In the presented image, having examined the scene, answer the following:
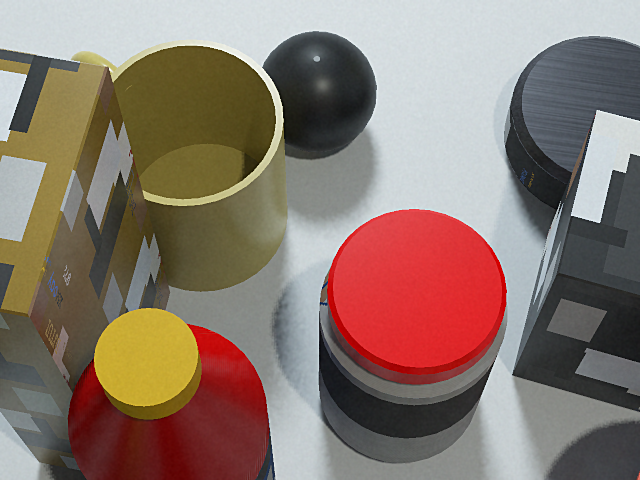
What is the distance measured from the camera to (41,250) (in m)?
0.377

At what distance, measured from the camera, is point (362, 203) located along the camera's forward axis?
598 millimetres

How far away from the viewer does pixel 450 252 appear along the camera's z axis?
1.506ft

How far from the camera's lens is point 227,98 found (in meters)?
0.565

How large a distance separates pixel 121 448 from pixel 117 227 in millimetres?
98

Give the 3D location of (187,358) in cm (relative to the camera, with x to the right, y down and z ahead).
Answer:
(-3.8, 3.4, 36.2)

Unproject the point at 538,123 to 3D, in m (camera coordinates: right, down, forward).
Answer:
(0.101, -0.054, 0.577)

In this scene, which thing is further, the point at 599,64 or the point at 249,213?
the point at 599,64

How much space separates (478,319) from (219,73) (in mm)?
174

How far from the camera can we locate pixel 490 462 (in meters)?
0.546

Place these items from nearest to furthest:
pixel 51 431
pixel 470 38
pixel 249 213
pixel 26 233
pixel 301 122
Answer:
pixel 26 233 < pixel 51 431 < pixel 249 213 < pixel 301 122 < pixel 470 38

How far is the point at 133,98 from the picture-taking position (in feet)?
1.793

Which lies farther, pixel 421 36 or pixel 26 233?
pixel 421 36

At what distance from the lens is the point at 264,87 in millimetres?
527

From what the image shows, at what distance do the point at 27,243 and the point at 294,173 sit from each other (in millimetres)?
242

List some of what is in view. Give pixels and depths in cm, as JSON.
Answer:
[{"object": "mug", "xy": [203, 150], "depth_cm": 60.6}, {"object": "box", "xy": [64, 239], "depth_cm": 39.0}]

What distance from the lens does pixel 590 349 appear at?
1.671 ft

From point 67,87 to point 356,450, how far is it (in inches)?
8.87
